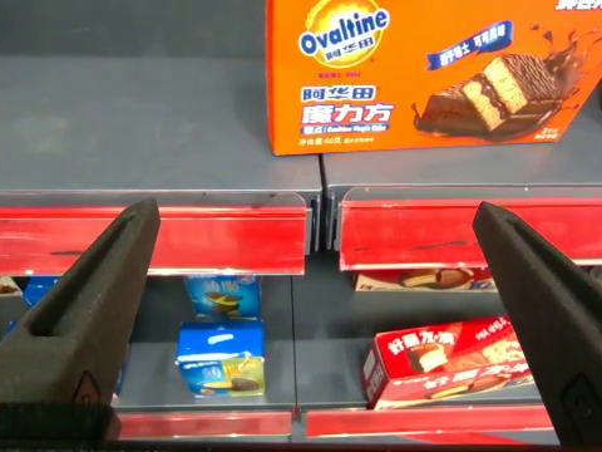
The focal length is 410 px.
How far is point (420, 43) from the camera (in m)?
0.19
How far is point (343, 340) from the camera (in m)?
0.58
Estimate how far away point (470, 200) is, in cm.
22.4
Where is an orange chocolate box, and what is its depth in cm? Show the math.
Pixel: (457, 75)
Opposite edges: (267, 77), (600, 77)
Span in the image = 600 - 267 = 333 px
Real span ≈ 17.5 cm
Distance = focal length * real span / span in the image = 410 * 17.5 / 333 = 21.5 cm
